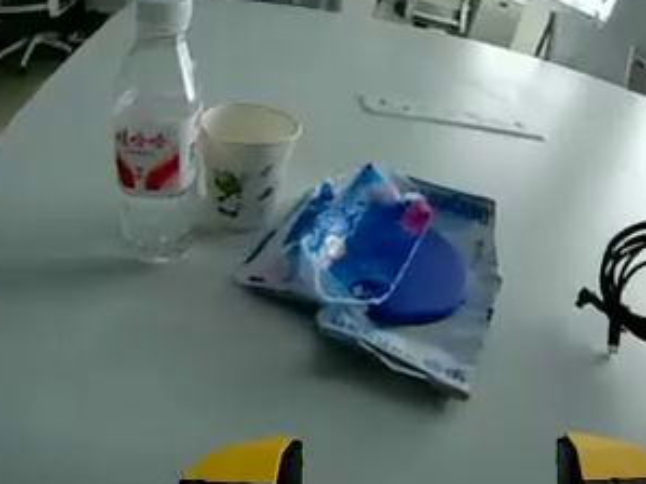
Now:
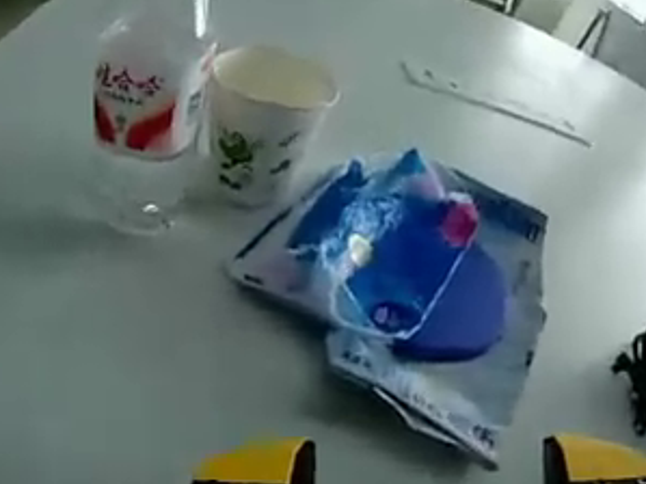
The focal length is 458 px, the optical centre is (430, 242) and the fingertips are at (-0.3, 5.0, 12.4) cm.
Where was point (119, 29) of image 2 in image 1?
[126, 102]
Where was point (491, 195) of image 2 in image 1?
[443, 192]
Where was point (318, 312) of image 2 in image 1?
[307, 293]
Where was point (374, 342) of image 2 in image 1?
[355, 311]
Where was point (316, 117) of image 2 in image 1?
[284, 150]
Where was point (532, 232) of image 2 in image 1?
[483, 215]
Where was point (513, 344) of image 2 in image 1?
[474, 305]
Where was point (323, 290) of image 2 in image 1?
[308, 276]
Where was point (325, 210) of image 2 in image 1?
[303, 221]
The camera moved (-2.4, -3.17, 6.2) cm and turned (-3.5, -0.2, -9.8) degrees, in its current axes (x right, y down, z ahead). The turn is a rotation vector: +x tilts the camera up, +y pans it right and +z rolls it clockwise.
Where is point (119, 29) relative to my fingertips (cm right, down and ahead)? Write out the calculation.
In image 1: (126, 102)
Lens distortion: too large to triangulate
Depth ≈ 13.5 cm
Right of the camera ≈ -12.2 cm
Down from the camera ≈ -8.4 cm
From the fingertips = (right, down, depth) − fingertips = (-12.2, -8.4, 13.5) − (-0.3, 5.0, 12.4) = (-11.9, -13.4, 1.1) cm
Between the fingers? no
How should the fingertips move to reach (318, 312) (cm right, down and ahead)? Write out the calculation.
In image 1: (307, 293)
Lens distortion: small
Corrected for the turn = (307, 293) rotated by (3.5, 0.2, 9.8) degrees = (305, 244)
Shift in y = 244 − 312 = -68 px
Pixels from centre = 244 − 242 = 2 px
Depth = (focal length × move down − pixels from centre × move ahead) / shift = (458 × (-3.17) − 2 × 6.2) / (-68) = (-1451.86 − 12.4) / (-68) = -1464.26 / (-68) = 21.5 cm
Right of the camera ≈ -5.4 cm
Down from the camera ≈ 3.4 cm
From the fingertips = (right, down, depth) − fingertips = (-5.4, 3.4, 21.5) − (-0.3, 5.0, 12.4) = (-5.1, -1.6, 9.1) cm
Between the fingers? no
